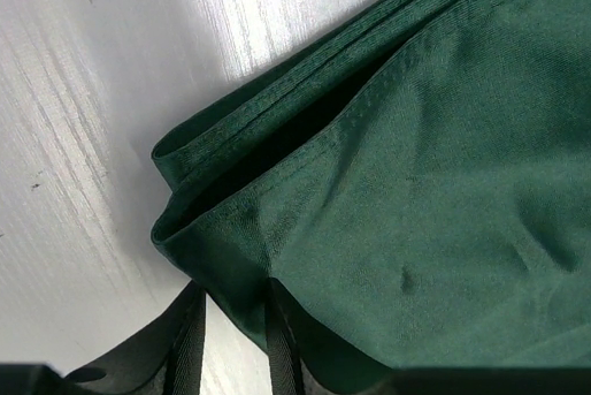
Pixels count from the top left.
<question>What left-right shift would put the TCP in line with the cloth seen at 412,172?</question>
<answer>Right: 5.8 centimetres</answer>
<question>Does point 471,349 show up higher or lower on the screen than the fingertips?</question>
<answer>Lower</answer>
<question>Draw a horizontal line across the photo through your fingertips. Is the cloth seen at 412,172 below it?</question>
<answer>No</answer>
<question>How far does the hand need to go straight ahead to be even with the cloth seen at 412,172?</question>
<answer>2.6 centimetres</answer>
